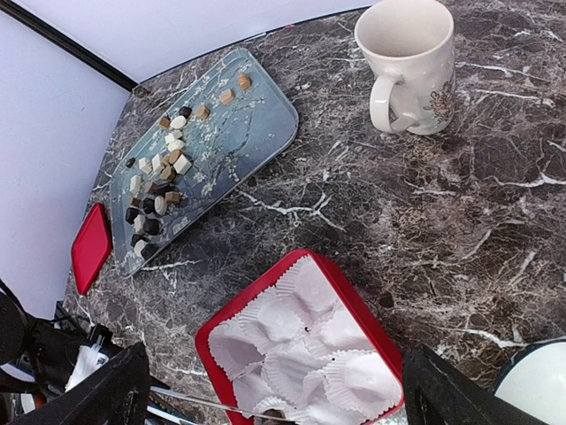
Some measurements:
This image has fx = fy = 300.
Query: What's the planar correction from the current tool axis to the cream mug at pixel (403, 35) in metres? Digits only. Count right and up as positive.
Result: 0.133, 0.141
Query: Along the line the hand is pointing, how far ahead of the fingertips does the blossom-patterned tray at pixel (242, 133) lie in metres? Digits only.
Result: 0.420
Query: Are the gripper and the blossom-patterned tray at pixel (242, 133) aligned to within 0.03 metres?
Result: No.
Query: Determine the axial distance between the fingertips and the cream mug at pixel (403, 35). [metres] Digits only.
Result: 0.250
